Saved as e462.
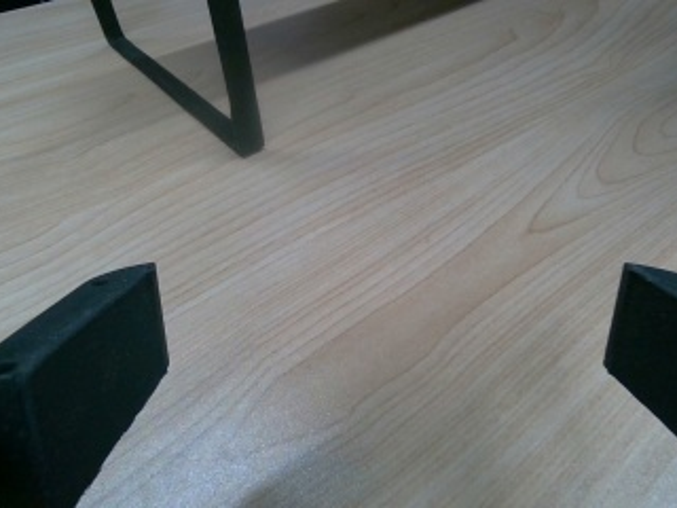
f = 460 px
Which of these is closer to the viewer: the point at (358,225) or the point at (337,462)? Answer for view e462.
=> the point at (337,462)
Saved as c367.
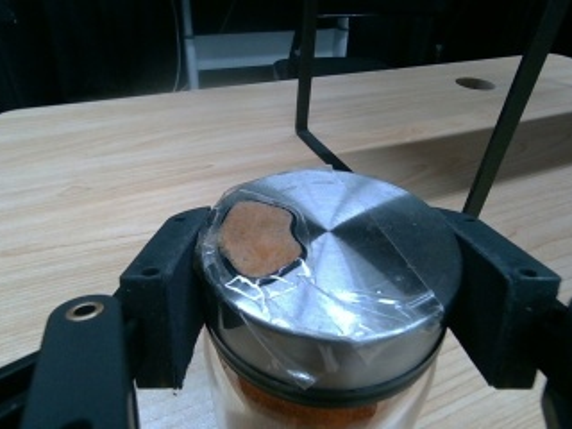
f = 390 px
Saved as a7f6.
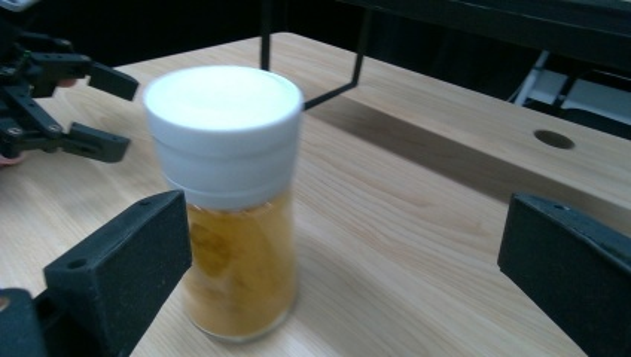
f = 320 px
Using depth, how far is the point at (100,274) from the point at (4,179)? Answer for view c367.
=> 14 cm
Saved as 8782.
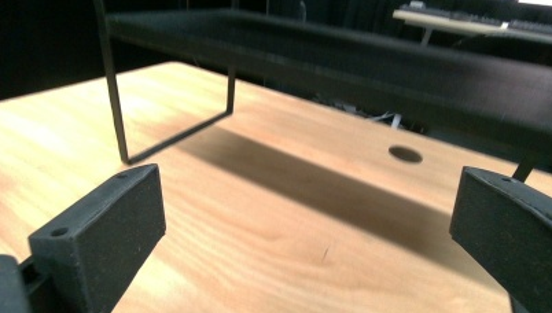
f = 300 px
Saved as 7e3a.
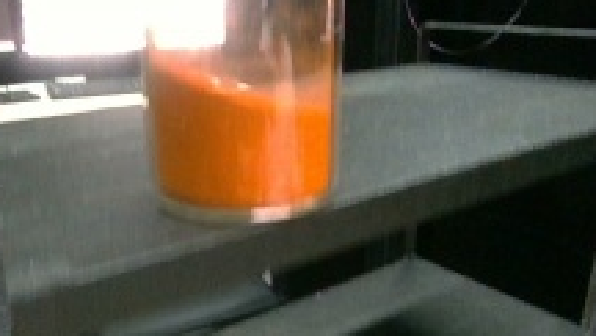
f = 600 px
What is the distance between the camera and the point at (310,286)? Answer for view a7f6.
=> 15 cm
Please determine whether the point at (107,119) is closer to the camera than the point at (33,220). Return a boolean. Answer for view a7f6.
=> false
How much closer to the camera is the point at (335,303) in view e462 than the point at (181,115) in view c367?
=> 21 cm
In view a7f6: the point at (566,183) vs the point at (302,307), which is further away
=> the point at (566,183)
